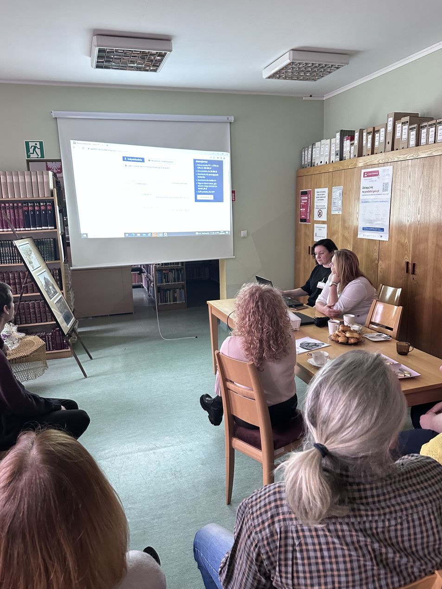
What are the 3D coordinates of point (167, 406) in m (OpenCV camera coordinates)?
(-0.44, 0.91, 3.34)

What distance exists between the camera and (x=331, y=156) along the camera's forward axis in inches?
185

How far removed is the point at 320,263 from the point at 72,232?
2805mm

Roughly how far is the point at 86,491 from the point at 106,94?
4.74 meters

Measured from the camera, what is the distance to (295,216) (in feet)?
18.2

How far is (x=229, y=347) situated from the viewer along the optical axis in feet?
6.80

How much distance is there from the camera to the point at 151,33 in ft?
10.4

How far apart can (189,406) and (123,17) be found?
291 cm

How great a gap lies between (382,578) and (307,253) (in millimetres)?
4689

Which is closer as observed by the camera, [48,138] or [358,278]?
[358,278]

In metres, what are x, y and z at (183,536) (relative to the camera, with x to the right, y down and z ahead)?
(-0.19, 1.19, 2.02)

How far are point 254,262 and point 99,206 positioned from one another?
6.93ft

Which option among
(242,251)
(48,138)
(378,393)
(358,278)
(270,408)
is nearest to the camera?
(378,393)

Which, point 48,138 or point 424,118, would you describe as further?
point 48,138

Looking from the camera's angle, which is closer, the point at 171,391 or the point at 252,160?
the point at 171,391

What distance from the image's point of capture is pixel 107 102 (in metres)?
4.61

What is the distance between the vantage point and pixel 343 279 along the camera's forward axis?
3384 mm

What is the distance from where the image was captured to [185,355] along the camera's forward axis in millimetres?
4466

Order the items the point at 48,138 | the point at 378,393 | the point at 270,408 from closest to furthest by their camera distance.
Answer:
1. the point at 378,393
2. the point at 270,408
3. the point at 48,138

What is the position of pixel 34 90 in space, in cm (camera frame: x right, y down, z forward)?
(-200, -219, 439)

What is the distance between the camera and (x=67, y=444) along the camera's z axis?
0.83m

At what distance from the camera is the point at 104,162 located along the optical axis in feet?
15.3

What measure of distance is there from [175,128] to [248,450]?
13.1 ft
